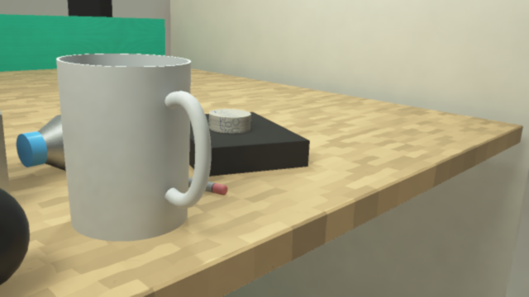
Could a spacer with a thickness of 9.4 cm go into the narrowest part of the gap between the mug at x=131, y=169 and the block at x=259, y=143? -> no
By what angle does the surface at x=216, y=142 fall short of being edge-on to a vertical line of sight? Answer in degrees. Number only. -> 90
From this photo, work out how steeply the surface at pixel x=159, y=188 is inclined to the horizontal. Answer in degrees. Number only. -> 89
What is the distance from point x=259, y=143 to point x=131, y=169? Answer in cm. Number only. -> 18.5
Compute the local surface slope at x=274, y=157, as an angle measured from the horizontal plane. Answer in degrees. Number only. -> 90
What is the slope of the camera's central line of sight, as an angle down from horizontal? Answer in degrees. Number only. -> 16
